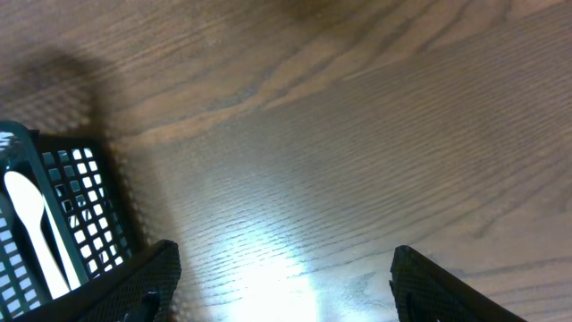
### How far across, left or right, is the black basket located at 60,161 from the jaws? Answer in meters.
0.166 meters to the left.

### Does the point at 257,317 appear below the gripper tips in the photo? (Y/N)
Y.

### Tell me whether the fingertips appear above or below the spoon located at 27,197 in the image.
The fingertips appear below the spoon located at 27,197 in the image.

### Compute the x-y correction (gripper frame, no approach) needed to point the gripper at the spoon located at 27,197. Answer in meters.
The alignment correction needed for the spoon located at 27,197 in the gripper's own frame is 0.240 meters to the left and 0.072 meters down.

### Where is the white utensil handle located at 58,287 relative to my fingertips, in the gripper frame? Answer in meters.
It's 0.220 meters to the left, 0.158 meters down and 0.129 meters forward.

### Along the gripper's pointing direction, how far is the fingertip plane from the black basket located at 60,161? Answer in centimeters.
12.0 centimeters in the pointing direction.

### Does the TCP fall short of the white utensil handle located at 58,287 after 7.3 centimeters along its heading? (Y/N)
Y

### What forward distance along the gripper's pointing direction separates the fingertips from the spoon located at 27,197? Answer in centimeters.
Still 15.6 centimeters.

